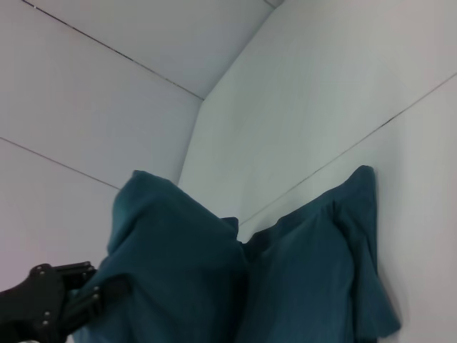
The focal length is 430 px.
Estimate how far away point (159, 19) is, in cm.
109.4
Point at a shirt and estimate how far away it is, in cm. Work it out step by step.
Pixel: (300, 271)
Endpoints: (107, 254), (376, 254)
Span in pixels = 376 - 107 = 269 px
Real span: about 25.9 cm
Depth = focal length * real span / span in pixels = 430 * 25.9 / 269 = 41.4 cm
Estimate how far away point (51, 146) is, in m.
1.015
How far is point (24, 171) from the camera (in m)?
0.968
